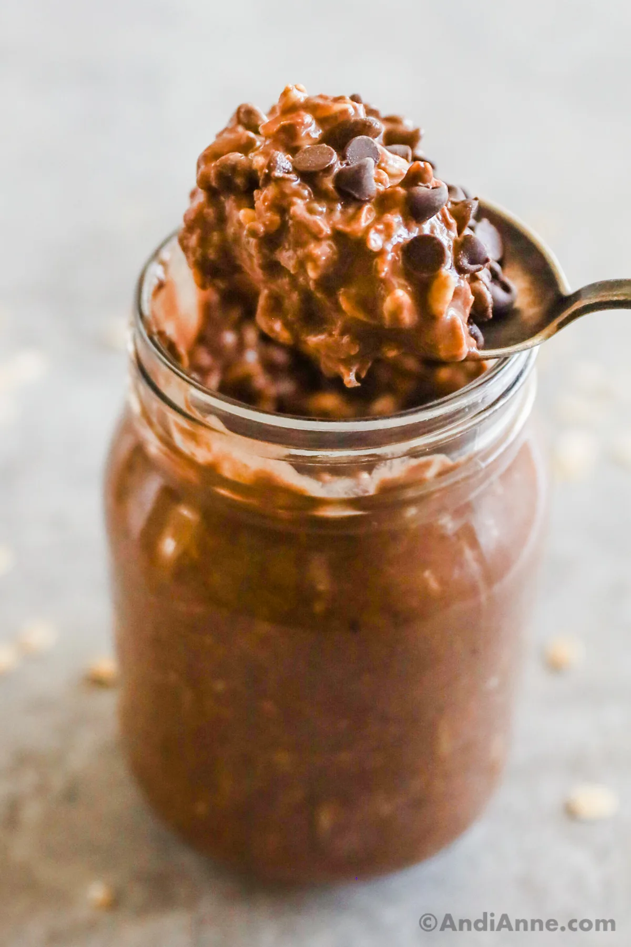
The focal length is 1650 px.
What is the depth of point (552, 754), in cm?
39.4
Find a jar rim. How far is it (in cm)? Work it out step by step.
Location: (305, 426)
Edge pixels: (137, 366), (498, 406)
Apparent size = sqrt((498 - 137)^2 + (406 - 366)^2) = 363 px
True size ≈ 6.4 cm
Distance = focal length * true size / apparent size = 1650 * 6.4 / 363 = 29.1 cm
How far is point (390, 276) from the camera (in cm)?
27.5
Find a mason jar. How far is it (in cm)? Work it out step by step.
Location: (319, 614)
Edge pixels: (158, 254), (324, 879)
Apparent size = sqrt((324 - 158)^2 + (879 - 254)^2) = 647 px
True size ≈ 12.3 cm
Distance = focal length * true size / apparent size = 1650 * 12.3 / 647 = 31.4 cm
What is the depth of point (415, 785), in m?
0.33
